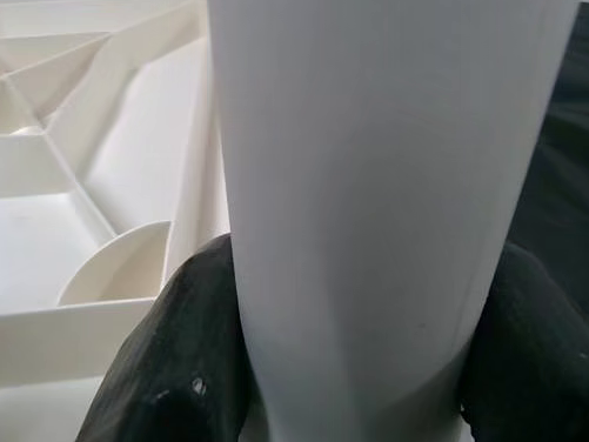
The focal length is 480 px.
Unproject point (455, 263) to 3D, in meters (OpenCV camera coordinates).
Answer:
(0.018, 0.005, 0.055)

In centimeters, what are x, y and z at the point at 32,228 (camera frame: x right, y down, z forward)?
(-10.3, 0.3, 19.0)

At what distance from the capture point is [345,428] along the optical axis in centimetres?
6.7

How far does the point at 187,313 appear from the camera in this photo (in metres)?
0.061

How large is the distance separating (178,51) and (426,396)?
331mm

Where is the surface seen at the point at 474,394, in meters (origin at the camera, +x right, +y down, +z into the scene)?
(0.025, 0.024, 0.067)

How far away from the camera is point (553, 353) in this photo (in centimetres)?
5.5

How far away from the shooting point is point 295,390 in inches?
2.56

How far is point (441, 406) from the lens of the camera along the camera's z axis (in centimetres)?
6.9

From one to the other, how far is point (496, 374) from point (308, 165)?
3.7cm

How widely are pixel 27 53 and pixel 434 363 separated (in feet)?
1.111

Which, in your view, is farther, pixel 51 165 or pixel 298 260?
pixel 51 165

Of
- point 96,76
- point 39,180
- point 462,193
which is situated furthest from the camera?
point 96,76

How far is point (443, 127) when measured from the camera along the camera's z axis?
4.9 cm

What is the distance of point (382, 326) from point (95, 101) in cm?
26.2

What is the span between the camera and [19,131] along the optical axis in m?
0.244

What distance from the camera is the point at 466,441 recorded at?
7.8 centimetres

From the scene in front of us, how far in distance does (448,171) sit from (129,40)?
331 millimetres

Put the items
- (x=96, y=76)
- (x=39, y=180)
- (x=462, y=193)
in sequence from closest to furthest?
(x=462, y=193) < (x=39, y=180) < (x=96, y=76)

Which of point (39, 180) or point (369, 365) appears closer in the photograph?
point (369, 365)

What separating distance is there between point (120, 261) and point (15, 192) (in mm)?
88

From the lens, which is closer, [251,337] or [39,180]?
[251,337]

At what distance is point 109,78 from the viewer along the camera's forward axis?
0.297 metres
